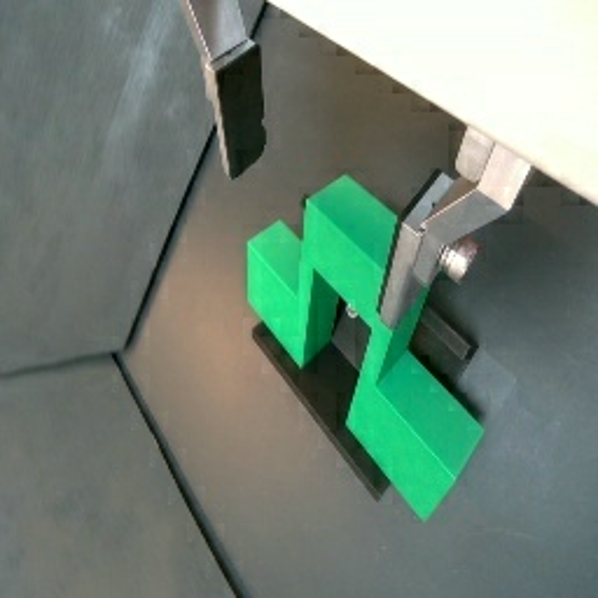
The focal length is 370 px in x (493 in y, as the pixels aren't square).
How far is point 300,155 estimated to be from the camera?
0.977 feet

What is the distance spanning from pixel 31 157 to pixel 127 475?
23.9 cm

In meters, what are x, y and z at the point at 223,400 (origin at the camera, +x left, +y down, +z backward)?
(0.062, 0.068, -0.324)

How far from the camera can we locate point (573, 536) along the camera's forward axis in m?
0.19

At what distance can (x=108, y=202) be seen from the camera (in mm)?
350

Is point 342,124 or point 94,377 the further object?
point 94,377

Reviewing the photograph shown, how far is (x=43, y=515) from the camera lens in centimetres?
32.1

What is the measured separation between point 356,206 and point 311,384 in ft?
0.33

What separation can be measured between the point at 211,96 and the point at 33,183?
28.9 centimetres

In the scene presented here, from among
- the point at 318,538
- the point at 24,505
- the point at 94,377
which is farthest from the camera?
the point at 94,377

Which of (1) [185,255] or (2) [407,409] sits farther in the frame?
(1) [185,255]

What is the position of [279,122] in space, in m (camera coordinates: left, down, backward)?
(0.011, -0.113, -0.311)

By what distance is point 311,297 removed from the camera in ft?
0.70

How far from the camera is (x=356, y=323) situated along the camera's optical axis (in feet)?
0.84

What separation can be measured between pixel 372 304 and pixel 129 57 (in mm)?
286

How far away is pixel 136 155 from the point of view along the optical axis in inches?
13.46

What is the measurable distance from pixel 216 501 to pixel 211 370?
8.6 centimetres

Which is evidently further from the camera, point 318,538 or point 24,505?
point 24,505

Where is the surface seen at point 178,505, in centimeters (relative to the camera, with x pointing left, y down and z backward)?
(10.3, 14.1, -32.9)

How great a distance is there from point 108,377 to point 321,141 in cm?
29.1

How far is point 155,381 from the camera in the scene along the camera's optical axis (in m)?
0.37

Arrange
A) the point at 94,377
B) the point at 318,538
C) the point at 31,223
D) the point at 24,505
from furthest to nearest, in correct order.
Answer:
1. the point at 94,377
2. the point at 31,223
3. the point at 24,505
4. the point at 318,538

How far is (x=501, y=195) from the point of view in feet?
0.30
